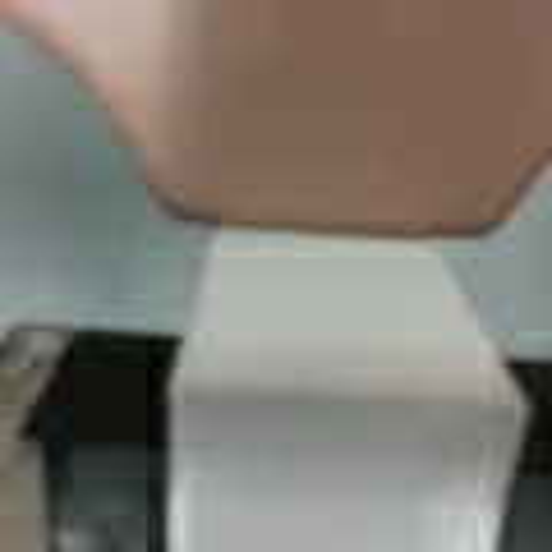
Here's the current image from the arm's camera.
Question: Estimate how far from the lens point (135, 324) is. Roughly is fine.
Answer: About 19 cm.

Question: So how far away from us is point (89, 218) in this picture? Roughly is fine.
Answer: 18 cm.

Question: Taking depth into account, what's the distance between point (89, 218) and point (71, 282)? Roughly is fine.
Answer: Somewhere around 2 cm.

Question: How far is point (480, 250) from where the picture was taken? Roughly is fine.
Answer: Somewhere near 18 cm.

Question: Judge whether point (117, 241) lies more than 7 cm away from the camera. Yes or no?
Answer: yes

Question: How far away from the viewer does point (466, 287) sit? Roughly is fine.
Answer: Somewhere near 19 cm.

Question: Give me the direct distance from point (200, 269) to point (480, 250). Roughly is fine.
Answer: Just about 7 cm.

